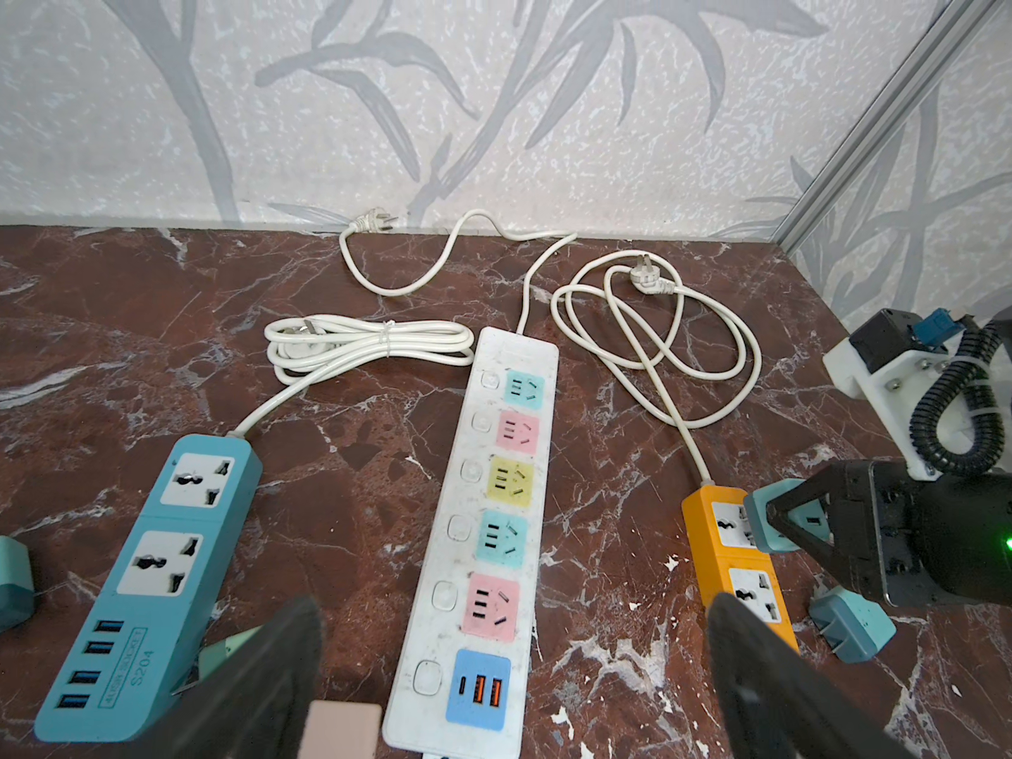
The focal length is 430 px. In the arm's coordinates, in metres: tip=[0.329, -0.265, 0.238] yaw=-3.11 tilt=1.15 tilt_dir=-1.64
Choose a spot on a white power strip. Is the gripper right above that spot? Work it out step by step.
White power strip: at (455, 713)
Where the gripper would land: (432, 698)
Error right in the picture: about 0.014 m
Error up in the picture: about -0.006 m
Picture right, in the arm's axes = (cos(yaw), sin(yaw)) = (cos(-3.11), sin(-3.11)) = (-1.000, -0.032)
Picture up, in the arm's axes = (-sin(yaw), cos(yaw)) = (0.032, -1.000)
Move = error right * picture right + error up * picture up = 0.014 * (-1.000, -0.032) + (-0.006) * (0.032, -1.000) = (-0.014, 0.006) m
Goal = tip + move = (0.329, -0.265) + (-0.014, 0.006) = (0.315, -0.259) m
Length of the move = sqrt((-0.014)^2 + 0.006^2) = 0.015 m
Lined up (within 0.02 m)? 0.015 < 0.02, so yes
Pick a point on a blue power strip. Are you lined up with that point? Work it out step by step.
Blue power strip: at (130, 660)
Where the gripper would land: (432, 698)
Error right in the picture: about -0.163 m
Error up in the picture: about 0.014 m
Picture right, in the arm's axes = (cos(yaw), sin(yaw)) = (cos(-3.11), sin(-3.11)) = (-1.000, -0.032)
Picture up, in the arm's axes = (-sin(yaw), cos(yaw)) = (0.032, -1.000)
Move = error right * picture right + error up * picture up = -0.163 * (-1.000, -0.032) + 0.014 * (0.032, -1.000) = (0.163, -0.009) m
Goal = tip + move = (0.329, -0.265) + (0.163, -0.009) = (0.492, -0.274) m
Length of the move = sqrt(0.163^2 + (-0.009)^2) = 0.163 m
Lined up (within 0.02 m)? 0.163 >= 0.02, so no
